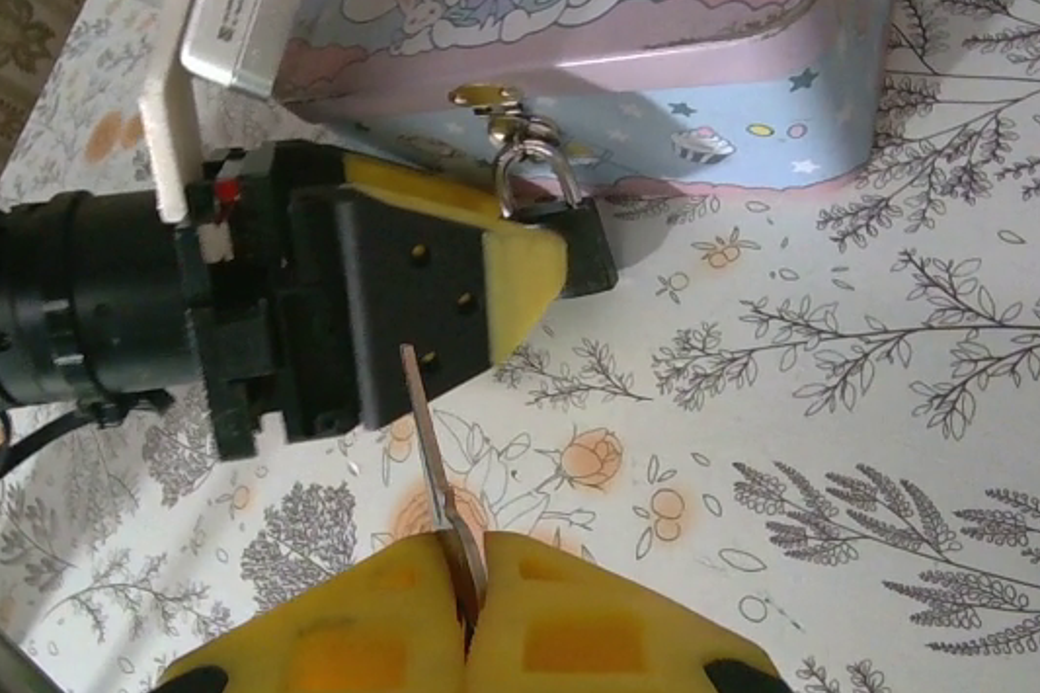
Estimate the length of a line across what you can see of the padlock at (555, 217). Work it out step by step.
Real size: about 5.2 cm
Endpoints: (509, 145), (603, 291)
Size in pixels = sqrt((603 - 509)^2 + (291 - 145)^2) = 174 px
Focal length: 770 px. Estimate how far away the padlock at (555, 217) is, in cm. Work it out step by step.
Distance = focal length * real size / size in pixels = 770 * 5.2 / 174 = 23.0 cm
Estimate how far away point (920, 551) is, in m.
0.17
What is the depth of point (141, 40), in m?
0.52
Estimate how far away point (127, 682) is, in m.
0.30
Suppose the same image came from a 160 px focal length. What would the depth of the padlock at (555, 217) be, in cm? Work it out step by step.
Distance = focal length * real size / size in pixels = 160 * 5.2 / 174 = 4.8 cm
